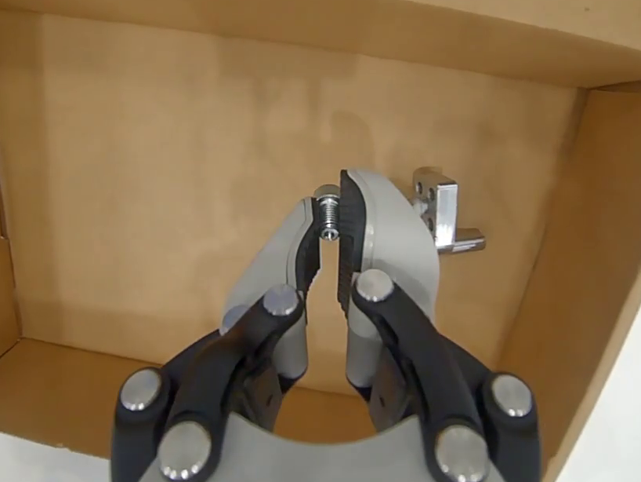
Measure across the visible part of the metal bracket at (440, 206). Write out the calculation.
Physical size ≈ 4.9 cm
Edges: (421, 168), (464, 251)
Size in the image = √((464 - 421)² + (251 - 168)²) = 93 px
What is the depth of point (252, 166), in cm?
19.7
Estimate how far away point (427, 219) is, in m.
0.182
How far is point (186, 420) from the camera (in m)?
0.062
